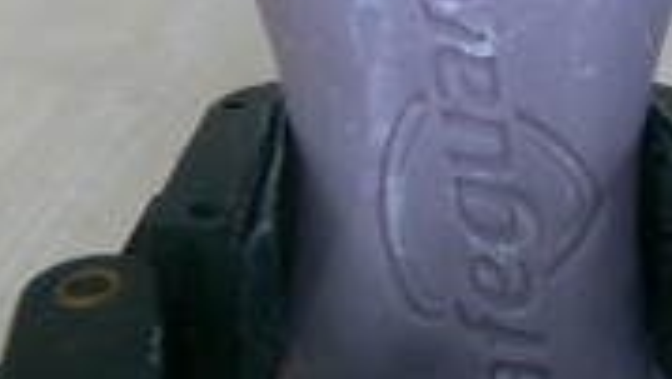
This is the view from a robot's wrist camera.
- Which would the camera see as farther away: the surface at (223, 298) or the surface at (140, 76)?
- The surface at (140, 76)
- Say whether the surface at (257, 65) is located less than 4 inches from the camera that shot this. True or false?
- False
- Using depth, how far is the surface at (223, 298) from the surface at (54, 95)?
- 3.8 inches
